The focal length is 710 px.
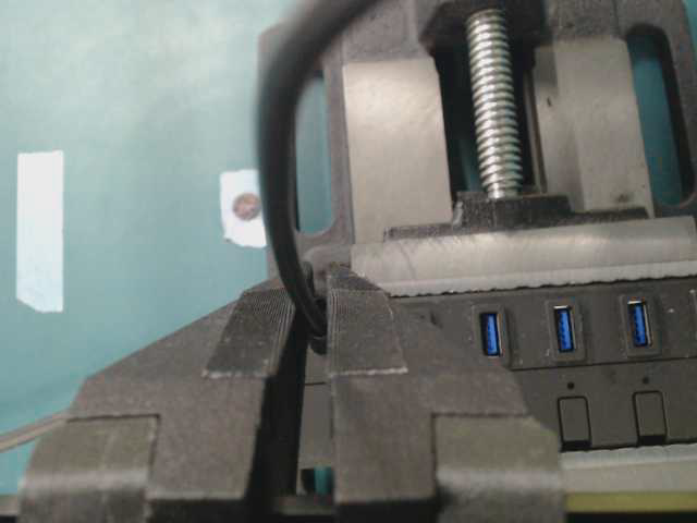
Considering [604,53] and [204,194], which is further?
[204,194]

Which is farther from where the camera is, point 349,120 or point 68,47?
point 68,47

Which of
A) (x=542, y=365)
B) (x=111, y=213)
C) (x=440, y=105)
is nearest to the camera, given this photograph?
(x=542, y=365)

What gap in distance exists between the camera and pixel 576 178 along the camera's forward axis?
0.234m

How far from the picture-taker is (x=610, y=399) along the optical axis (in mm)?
194

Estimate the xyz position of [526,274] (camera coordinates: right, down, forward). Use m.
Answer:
(0.052, 0.001, 0.202)

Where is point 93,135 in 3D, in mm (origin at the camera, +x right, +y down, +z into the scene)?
(-96, -52, 271)

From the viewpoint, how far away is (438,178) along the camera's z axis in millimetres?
235

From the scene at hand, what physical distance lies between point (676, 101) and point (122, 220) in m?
0.211

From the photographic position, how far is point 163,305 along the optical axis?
259 millimetres

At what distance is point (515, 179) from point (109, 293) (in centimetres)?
15.0

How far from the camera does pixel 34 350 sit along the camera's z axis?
258 millimetres

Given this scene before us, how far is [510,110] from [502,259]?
5.3 cm

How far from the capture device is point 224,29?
10.89 inches

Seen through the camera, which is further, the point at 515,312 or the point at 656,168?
the point at 656,168

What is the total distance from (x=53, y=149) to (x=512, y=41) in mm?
174

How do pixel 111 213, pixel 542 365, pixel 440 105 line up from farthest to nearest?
pixel 111 213, pixel 440 105, pixel 542 365

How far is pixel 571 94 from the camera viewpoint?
239 mm

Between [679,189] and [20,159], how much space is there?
0.814 feet

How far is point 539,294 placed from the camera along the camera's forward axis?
201 millimetres

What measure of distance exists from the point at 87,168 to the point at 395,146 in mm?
119

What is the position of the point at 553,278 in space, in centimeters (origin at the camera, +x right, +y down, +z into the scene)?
(6.0, 0.2, 20.2)

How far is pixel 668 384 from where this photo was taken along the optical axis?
0.639 feet
